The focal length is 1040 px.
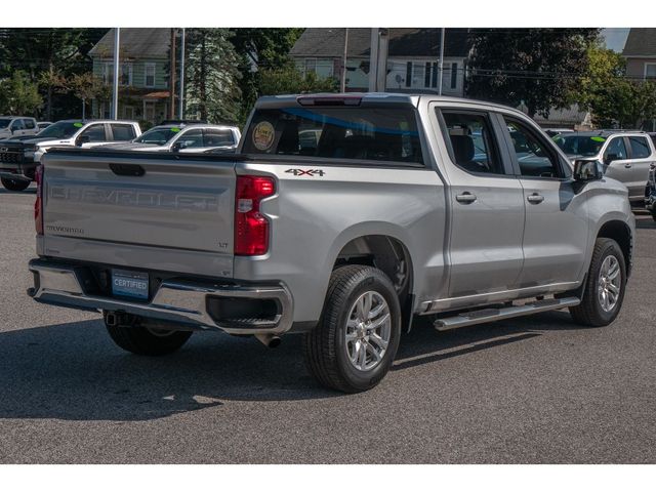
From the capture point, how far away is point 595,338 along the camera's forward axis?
9164 millimetres

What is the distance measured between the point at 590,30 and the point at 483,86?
8015 millimetres

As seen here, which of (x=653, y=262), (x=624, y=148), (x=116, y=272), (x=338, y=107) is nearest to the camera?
(x=116, y=272)

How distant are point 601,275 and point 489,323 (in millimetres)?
1126

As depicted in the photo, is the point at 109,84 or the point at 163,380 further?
the point at 109,84

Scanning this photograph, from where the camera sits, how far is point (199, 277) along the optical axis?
634cm

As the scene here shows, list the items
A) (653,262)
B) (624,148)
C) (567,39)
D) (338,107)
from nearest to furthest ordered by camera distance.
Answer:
1. (338,107)
2. (653,262)
3. (624,148)
4. (567,39)

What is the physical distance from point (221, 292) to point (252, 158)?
81 cm

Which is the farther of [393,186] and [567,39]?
[567,39]

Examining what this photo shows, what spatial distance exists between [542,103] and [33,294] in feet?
213

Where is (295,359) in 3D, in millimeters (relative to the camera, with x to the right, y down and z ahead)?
(-249, 874, 8008)

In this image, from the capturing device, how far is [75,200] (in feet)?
22.8

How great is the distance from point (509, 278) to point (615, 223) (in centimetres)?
214

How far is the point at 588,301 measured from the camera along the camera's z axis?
9.48 meters

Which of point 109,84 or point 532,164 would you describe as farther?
point 109,84

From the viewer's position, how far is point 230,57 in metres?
72.3

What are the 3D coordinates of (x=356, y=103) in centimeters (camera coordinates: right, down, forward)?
(22, -110, 795)

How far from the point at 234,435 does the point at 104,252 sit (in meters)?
1.67

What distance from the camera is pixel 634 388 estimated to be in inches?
285

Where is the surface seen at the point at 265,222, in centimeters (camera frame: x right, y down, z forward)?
(-37, -14, 615)

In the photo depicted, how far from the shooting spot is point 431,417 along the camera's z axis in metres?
6.32

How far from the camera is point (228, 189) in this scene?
614cm

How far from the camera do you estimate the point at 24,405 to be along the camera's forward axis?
6391mm
